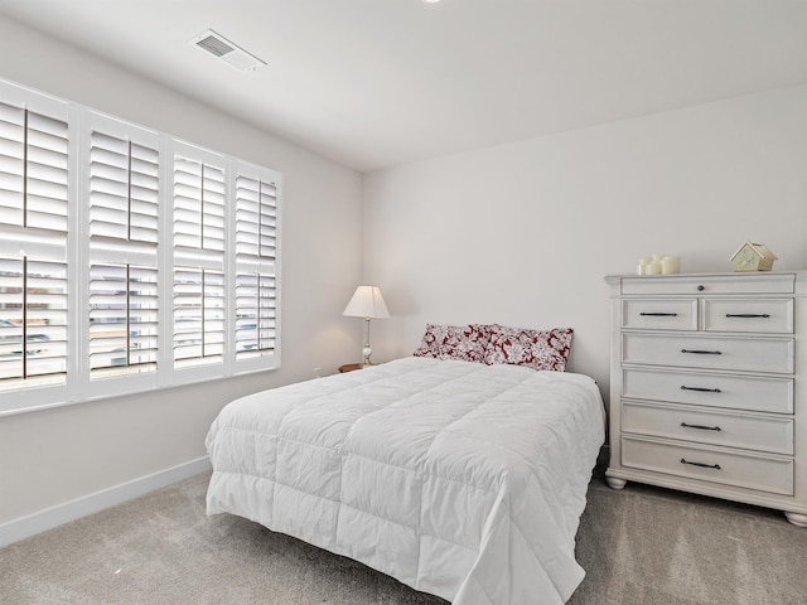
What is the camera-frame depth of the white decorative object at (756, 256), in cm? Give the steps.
Opposite edges: (730, 258), (777, 258)
Real size across the view ≈ 27.7 cm
Size in pixels = 777 − 730 = 47 px
Focal length ≈ 430 px
Distance from the camera = focal length × real size / size in pixels = 430 × 27.7 / 47 = 253.4 cm
